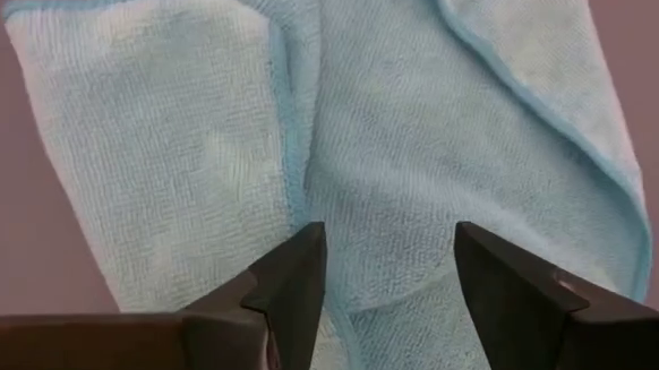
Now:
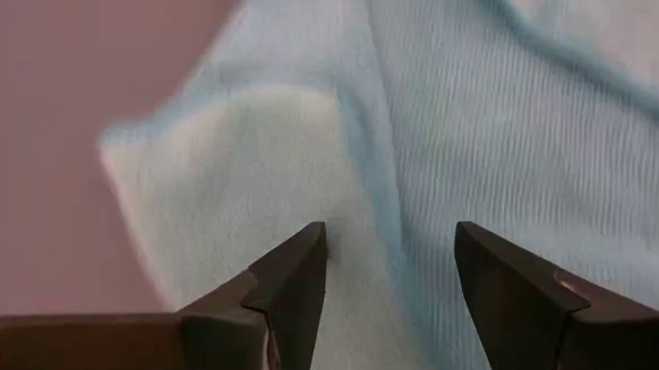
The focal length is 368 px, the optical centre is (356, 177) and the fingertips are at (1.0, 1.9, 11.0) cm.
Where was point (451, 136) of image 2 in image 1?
[371, 87]
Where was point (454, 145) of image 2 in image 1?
[372, 95]
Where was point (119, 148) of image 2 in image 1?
[31, 20]
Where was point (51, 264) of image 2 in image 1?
out of view
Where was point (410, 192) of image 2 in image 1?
[326, 127]
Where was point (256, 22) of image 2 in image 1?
out of view
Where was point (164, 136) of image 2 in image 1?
[87, 17]
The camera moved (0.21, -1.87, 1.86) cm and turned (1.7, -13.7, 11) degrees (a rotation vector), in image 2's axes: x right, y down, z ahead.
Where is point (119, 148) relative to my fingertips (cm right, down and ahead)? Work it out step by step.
In image 1: (31, 20)
Lens distortion: small
With the camera's turn undone = (31, 20) rotated by (-1.7, 13.7, -11) degrees = (146, 103)
Shift in y = 103 - 148 = -45 px
Pixels from centre = 103 - 177 = -74 px
Depth = (focal length * move down - pixels from centre * move ahead) / shift = (368 * (-1.87) - (-74) * 1.86) / (-45) = (-688.16 - (-137.64)) / (-45) = -550.52 / (-45) = 12.2 cm
Right of the camera = (x - centre x) * depth / focal length = (119 - 356) * 12.2 / 368 = -7.9 cm
Down from the camera = (y - centre y) * depth / focal length = (148 - 177) * 12.2 / 368 = -1.0 cm
Offset = (right, down, depth) - fingertips = (-7.9, -1.0, 12.2) - (1.0, 1.9, 11.0) = (-8.9, -2.9, 1.2) cm
Would closing now pinch that exact spot? no
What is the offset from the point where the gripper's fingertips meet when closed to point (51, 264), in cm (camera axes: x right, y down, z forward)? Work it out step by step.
In image 1: out of view, so can't triangulate
Depth: about 13.1 cm
Right of the camera = (x - centre x) * depth / focal length = (51 - 356) * 13.1 / 368 = -10.9 cm
Down from the camera = (y - centre y) * depth / focal length = (264 - 177) * 13.1 / 368 = 3.1 cm
Offset = (right, down, depth) - fingertips = (-10.9, 3.1, 13.1) - (1.0, 1.9, 11.0) = (-11.9, 1.2, 2.1) cm
Would closing now pinch that exact spot? no
